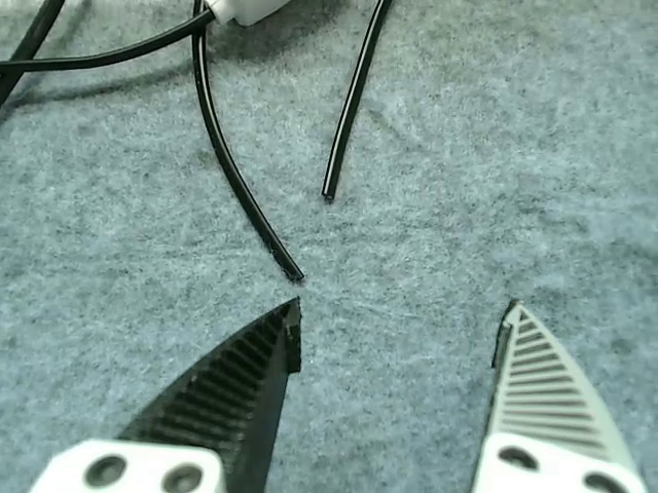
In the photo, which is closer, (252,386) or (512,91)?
(252,386)

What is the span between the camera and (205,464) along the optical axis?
7.3 centimetres

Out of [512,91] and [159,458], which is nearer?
[159,458]

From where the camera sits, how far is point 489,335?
6.21 inches

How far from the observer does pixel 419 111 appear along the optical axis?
0.560 feet

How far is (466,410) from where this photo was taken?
0.153 metres

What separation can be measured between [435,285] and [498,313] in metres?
0.023

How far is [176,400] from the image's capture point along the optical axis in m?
0.090

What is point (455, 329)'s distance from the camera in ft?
0.516

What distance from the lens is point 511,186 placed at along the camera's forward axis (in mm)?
167

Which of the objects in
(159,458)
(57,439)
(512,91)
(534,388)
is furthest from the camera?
(512,91)

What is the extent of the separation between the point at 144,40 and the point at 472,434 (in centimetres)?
17.0

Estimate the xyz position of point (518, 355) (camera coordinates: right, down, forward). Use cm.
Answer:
(4.2, 2.4, 10.4)

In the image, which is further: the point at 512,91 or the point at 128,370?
the point at 512,91

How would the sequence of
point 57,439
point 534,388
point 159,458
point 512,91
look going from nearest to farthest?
point 159,458 < point 534,388 < point 57,439 < point 512,91

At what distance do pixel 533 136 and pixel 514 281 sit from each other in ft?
0.180

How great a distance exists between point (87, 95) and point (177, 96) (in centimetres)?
3.1

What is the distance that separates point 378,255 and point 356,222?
0.014 m

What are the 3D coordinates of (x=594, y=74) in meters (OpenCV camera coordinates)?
(0.101, -0.066, 0.177)

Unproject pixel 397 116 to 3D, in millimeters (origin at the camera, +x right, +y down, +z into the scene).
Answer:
(25, -48, 170)

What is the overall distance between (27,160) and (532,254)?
0.584ft

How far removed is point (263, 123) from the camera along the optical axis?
0.167 m

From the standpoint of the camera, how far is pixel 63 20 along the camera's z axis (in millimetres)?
170
